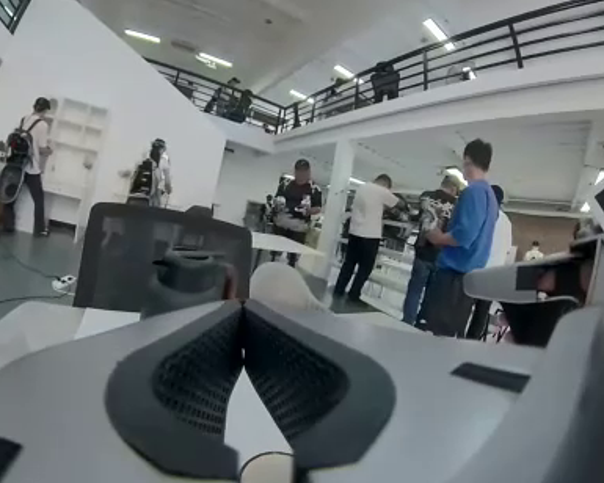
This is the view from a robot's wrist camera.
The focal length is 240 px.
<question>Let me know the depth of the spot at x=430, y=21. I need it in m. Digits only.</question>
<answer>3.19</answer>
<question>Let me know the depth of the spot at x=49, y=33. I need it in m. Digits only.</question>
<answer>1.18</answer>
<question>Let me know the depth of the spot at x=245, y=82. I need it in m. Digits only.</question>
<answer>6.04</answer>
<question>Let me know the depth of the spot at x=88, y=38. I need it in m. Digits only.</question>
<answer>1.56</answer>
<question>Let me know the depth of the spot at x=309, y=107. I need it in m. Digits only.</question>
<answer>4.51</answer>
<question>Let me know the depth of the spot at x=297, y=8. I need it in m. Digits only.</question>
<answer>3.71</answer>
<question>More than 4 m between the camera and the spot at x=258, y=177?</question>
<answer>Yes</answer>
